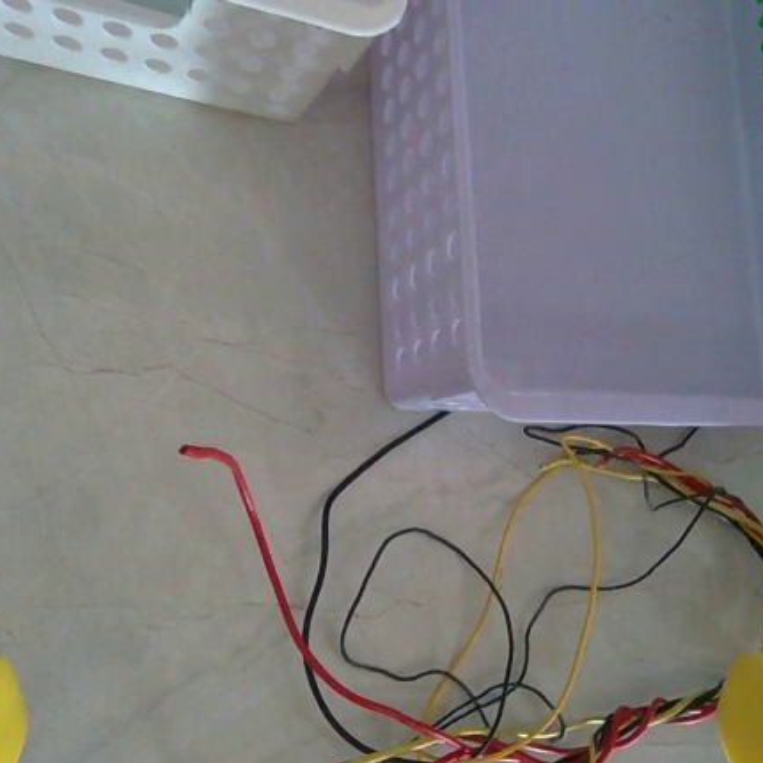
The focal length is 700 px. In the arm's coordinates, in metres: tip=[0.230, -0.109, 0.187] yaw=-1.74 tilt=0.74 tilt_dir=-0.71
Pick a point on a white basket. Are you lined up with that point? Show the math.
White basket: at (258, 57)
Going straight down, the gripper lands at: (161, 600)
Error right in the picture ~ 0.016 m
Error up in the picture ~ 0.180 m
Picture right, in the arm's axes = (cos(yaw), sin(yaw)) = (cos(-1.74), sin(-1.74)) = (-0.168, -0.986)
Picture up, in the arm's axes = (-sin(yaw), cos(yaw)) = (0.986, -0.168)
Move = error right * picture right + error up * picture up = 0.016 * (-0.168, -0.986) + 0.180 * (0.986, -0.168) = (0.175, -0.046) m
New position = tip + move = (0.230, -0.109) + (0.175, -0.046) = (0.405, -0.155) m
Length of the move = sqrt(0.175**2 + (-0.046)**2) = 0.181 m
Lined up (within 0.02 m)? 0.181 >= 0.02, so no
